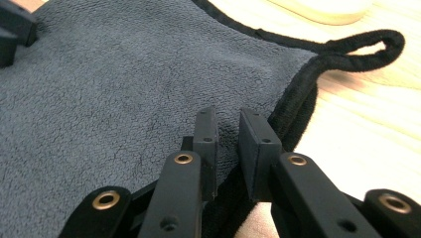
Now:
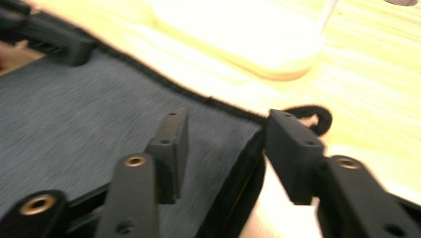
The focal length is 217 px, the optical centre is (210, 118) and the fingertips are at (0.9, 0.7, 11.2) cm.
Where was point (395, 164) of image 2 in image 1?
out of view
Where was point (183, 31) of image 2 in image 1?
out of view
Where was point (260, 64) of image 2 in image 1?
[312, 5]
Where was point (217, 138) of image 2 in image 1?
[267, 68]
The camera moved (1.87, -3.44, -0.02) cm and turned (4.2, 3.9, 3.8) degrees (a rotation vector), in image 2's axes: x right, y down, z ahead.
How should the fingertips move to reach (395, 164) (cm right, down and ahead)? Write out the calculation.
In image 1: out of view, so can't triangulate
Estimated depth ≈ 14.0 cm
Right of the camera ≈ 12.1 cm
Down from the camera ≈ 3.0 cm
From the fingertips = (right, down, depth) - fingertips = (12.1, 3.0, 14.0) - (0.9, 0.7, 11.2) = (11.2, 2.3, 2.8) cm
If I closed now, would that point be between the fingertips? no
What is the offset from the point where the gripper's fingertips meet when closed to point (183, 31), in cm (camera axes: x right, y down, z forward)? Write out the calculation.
In image 1: out of view, so can't triangulate
Estimated depth ≈ 19.7 cm
Right of the camera = (x - centre x) · depth / focal length = (183 - 210) · 19.7 / 217 = -2.5 cm
Down from the camera = (y - centre y) · depth / focal length = (31 - 118) · 19.7 / 217 = -7.9 cm
From the fingertips = (right, down, depth) - fingertips = (-2.5, -7.9, 19.7) - (0.9, 0.7, 11.2) = (-3.4, -8.6, 8.5) cm
If I closed now, would that point be between the fingertips? no
